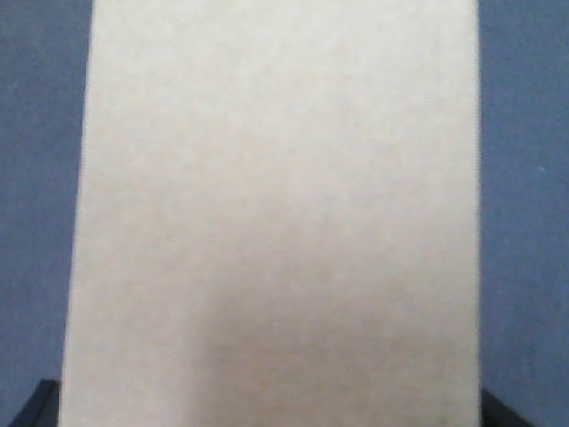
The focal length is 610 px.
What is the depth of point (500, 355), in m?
0.308
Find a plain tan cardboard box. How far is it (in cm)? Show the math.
Location: (268, 409)
Endpoints: (74, 273), (477, 273)
Apparent span = 477 - 74 = 403 px
Physical span ≈ 5.2 cm
Distance = focal length × physical span / apparent span = 610 × 5.2 / 403 = 7.9 cm
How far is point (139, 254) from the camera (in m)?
0.079
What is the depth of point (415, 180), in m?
0.079
